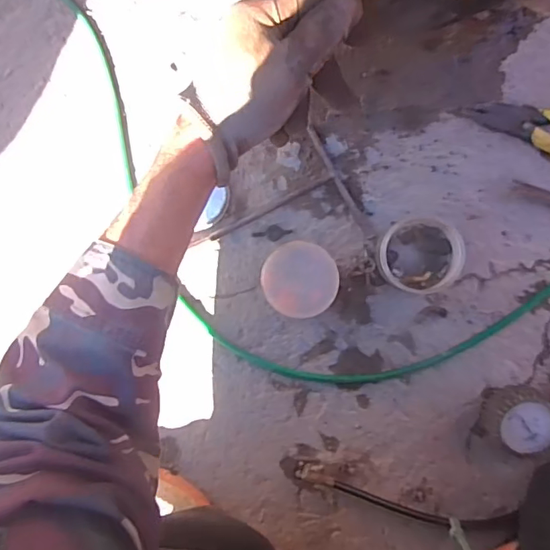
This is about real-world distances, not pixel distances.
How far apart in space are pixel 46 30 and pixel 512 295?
0.66 m

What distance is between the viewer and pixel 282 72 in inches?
12.04

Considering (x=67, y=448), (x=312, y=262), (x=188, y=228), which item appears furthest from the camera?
(x=312, y=262)

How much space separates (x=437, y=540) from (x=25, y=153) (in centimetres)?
69.4

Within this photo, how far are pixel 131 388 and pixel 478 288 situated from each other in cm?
43.4

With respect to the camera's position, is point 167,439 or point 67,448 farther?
point 167,439

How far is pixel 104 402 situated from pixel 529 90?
56.6cm

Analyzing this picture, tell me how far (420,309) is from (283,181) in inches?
8.59

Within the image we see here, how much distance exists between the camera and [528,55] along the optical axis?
60.4 centimetres

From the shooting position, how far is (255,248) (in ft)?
2.03

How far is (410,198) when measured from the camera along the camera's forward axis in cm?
61.3

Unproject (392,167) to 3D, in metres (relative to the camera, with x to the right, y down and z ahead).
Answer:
(0.132, -0.128, 0.611)

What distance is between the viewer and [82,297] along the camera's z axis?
322 millimetres

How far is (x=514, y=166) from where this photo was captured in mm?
604

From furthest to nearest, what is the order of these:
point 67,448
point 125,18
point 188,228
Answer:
point 125,18 > point 188,228 > point 67,448

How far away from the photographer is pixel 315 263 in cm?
56.0

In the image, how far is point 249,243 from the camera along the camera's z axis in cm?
61.9

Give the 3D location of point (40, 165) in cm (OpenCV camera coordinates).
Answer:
(-32.3, -15.1, 64.9)

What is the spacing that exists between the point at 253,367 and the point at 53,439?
347 millimetres

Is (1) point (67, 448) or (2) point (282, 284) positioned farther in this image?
(2) point (282, 284)

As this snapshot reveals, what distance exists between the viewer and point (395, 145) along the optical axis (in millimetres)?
610

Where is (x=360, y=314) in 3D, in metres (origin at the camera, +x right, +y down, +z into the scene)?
(0.096, 0.045, 0.622)

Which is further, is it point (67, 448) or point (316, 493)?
point (316, 493)
